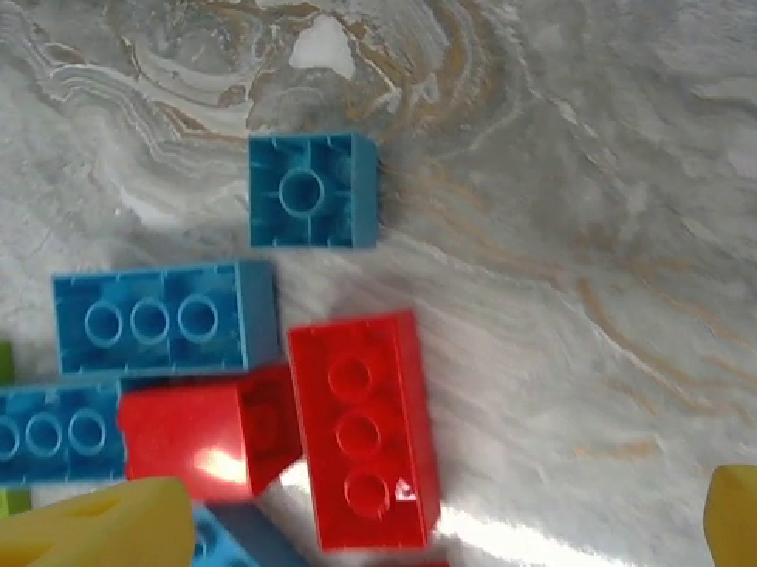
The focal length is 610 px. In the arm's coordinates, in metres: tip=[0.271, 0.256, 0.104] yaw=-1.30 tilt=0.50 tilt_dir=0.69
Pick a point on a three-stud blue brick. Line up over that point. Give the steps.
Three-stud blue brick: pixel (25, 434)
Where the gripper would land: (512, 393)
Gap right in the picture ≈ -0.150 m
Gap up in the picture ≈ -0.011 m
Picture right, in the arm's axes = (cos(yaw), sin(yaw)) = (cos(-1.30), sin(-1.30)) = (0.267, -0.964)
Picture up, in the arm's axes = (-sin(yaw), cos(yaw)) = (0.964, 0.267)
Move = gap right × picture right + gap up × picture up = -0.150 × (0.267, -0.964) + (-0.011) × (0.964, 0.267) = (-0.051, 0.142) m
New position = tip + move = (0.271, 0.256) + (-0.051, 0.142) = (0.220, 0.398) m
Length of the move = √((-0.051)² + 0.142²) = 0.151 m
Already lined up (within 0.02 m)? 0.151 ≥ 0.02, so no
